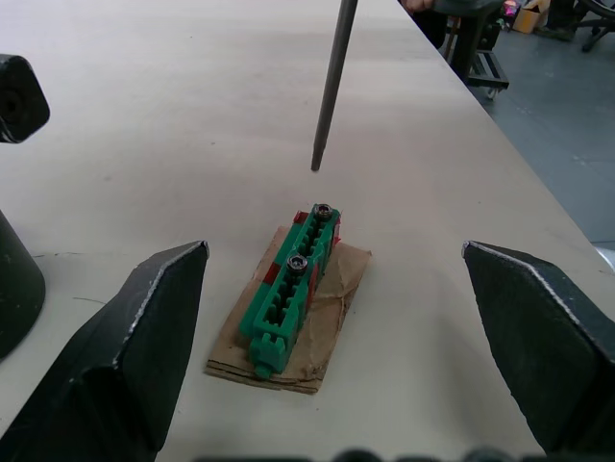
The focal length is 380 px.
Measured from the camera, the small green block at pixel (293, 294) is 95 millimeters away.
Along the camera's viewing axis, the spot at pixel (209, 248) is 125 millimeters out.
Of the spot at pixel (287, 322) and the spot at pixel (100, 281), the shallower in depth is the spot at pixel (287, 322).
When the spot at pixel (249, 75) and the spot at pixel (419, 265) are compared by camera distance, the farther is the spot at pixel (249, 75).
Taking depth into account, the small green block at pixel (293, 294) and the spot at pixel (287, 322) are 9 millimeters apart.
